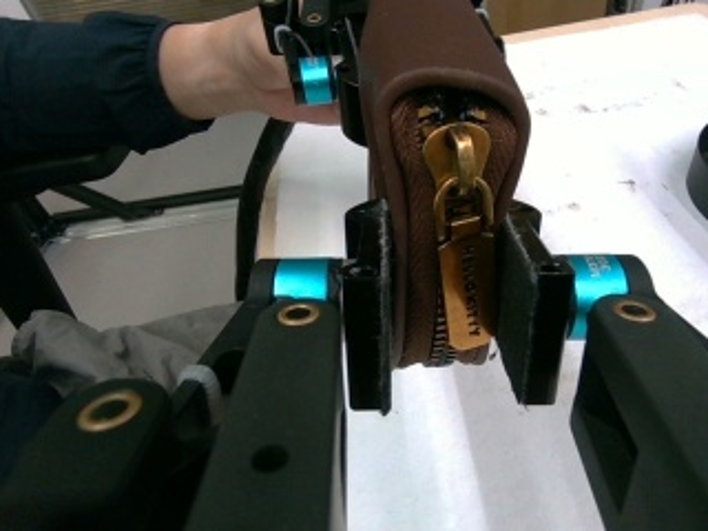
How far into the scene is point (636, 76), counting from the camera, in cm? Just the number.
44.4
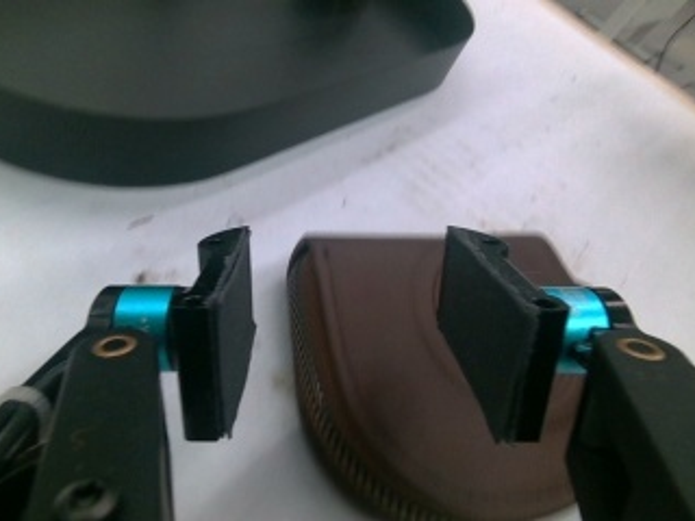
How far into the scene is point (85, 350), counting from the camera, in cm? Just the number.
6.3
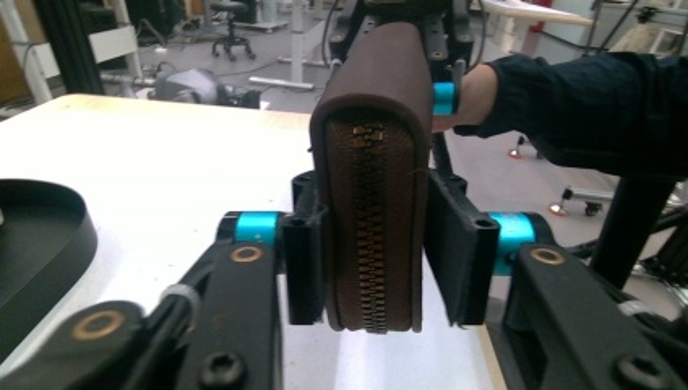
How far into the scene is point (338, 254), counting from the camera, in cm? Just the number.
9.1
